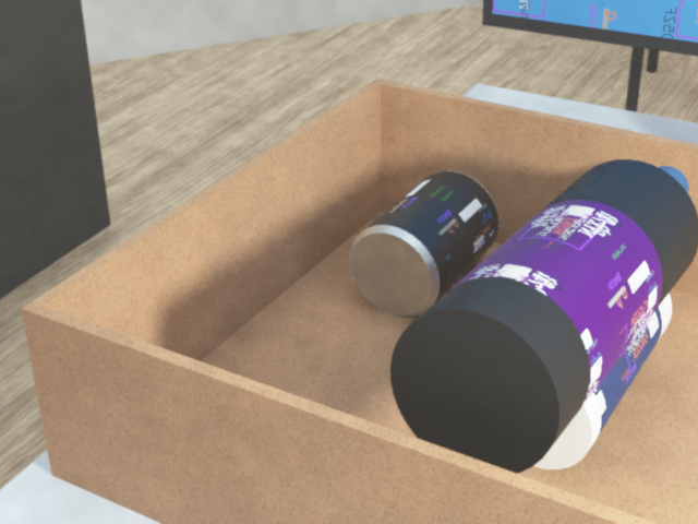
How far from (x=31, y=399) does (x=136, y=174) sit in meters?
0.817

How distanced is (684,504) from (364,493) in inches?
8.50

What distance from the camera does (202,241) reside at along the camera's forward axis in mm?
764

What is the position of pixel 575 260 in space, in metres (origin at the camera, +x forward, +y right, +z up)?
(0.581, 0.115, 0.001)

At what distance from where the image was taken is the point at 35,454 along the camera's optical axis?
1715 mm

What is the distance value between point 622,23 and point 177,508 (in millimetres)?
539

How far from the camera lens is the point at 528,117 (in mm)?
871

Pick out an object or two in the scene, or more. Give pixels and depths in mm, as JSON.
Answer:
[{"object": "can", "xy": [423, 243], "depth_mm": 803}, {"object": "bottle", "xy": [545, 316], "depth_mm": 536}]

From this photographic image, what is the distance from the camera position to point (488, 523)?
0.527 meters

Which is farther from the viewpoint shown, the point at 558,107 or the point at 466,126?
the point at 558,107

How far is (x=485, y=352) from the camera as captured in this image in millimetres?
529

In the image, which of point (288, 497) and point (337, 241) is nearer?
point (288, 497)

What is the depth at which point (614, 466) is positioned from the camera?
2.284 ft

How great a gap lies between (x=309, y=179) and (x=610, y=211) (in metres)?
0.292

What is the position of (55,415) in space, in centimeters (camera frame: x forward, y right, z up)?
(67.1, -17.1, -8.9)

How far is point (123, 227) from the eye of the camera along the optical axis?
91.56 inches

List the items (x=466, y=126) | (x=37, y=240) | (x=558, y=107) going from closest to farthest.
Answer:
(x=466, y=126), (x=558, y=107), (x=37, y=240)

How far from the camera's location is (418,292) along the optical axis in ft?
2.682
